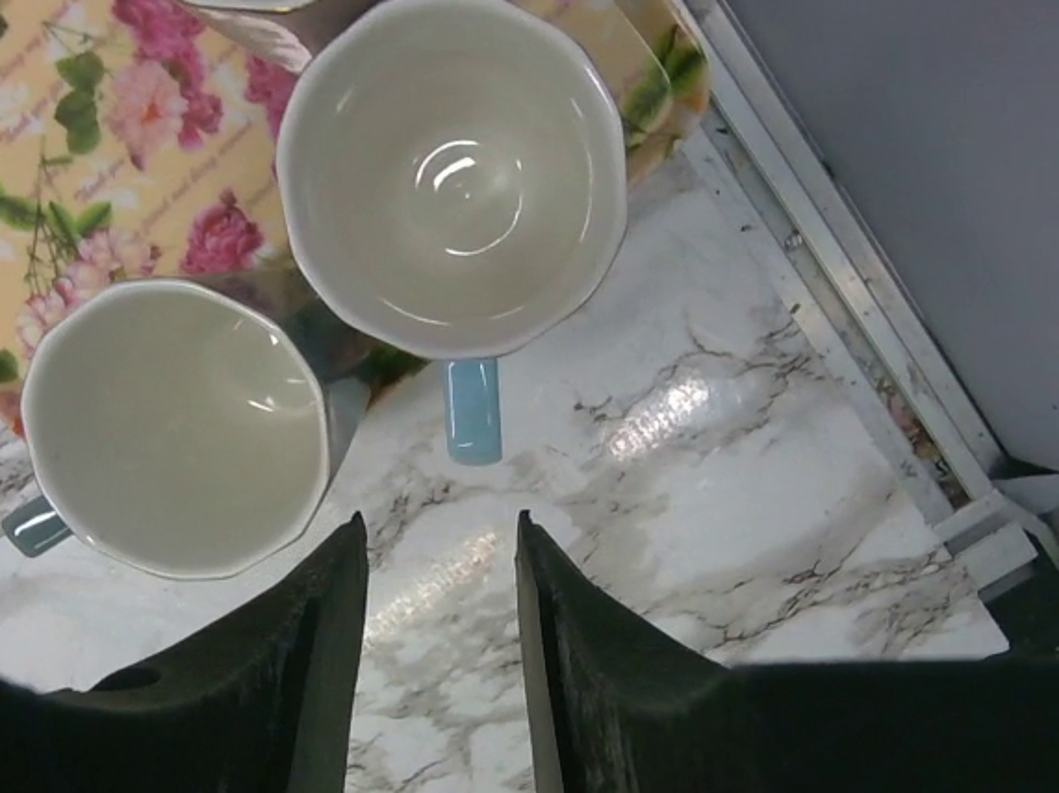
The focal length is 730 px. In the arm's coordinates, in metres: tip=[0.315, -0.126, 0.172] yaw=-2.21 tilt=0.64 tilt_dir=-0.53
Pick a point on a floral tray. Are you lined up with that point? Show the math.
Floral tray: pixel (71, 143)
Where the gripper would land if lowered straight down: (465, 466)
Offset right in the picture ≈ -0.160 m
Offset up in the picture ≈ 0.103 m
Picture right, in the arm's axes = (cos(yaw), sin(yaw)) = (cos(-2.21), sin(-2.21)) = (-0.597, -0.803)
Picture up, in the arm's axes = (-sin(yaw), cos(yaw)) = (0.803, -0.597)
Move = offset right * picture right + offset up * picture up = -0.160 * (-0.597, -0.803) + 0.103 * (0.803, -0.597) = (0.178, 0.067) m
Target = tip + move = (0.315, -0.126) + (0.178, 0.067) = (0.493, -0.059) m
Distance to move = sqrt(0.178^2 + 0.067^2) = 0.190 m
Lined up (within 0.02 m)? 0.190 >= 0.02, so no
